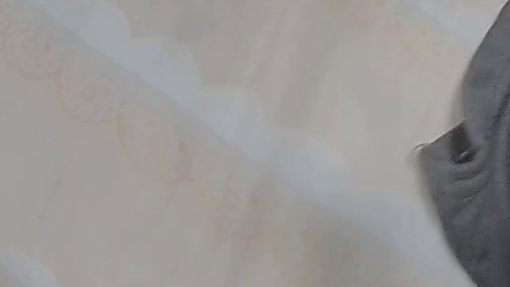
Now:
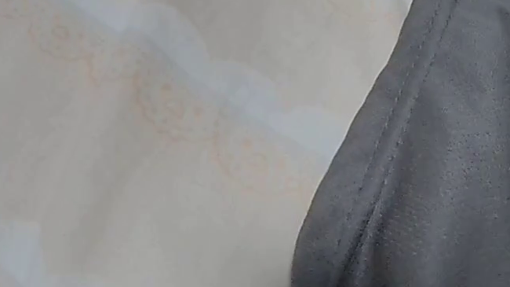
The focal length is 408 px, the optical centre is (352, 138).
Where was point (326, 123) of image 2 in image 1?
[486, 22]
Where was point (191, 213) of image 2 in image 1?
[385, 83]
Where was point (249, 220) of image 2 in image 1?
[432, 92]
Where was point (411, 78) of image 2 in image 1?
out of view
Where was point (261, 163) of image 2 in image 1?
[438, 48]
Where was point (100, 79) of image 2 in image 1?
out of view
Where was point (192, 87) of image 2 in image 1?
out of view
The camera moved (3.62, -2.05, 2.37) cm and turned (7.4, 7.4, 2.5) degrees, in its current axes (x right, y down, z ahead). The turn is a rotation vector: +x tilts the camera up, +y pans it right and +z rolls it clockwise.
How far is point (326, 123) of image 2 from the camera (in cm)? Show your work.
Same point in image 1: (486, 22)
Lens distortion: too large to triangulate
Estimated depth ≈ 12.5 cm
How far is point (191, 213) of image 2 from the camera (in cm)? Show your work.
Same point in image 1: (385, 83)
Lens distortion: too large to triangulate
Estimated depth ≈ 10.3 cm
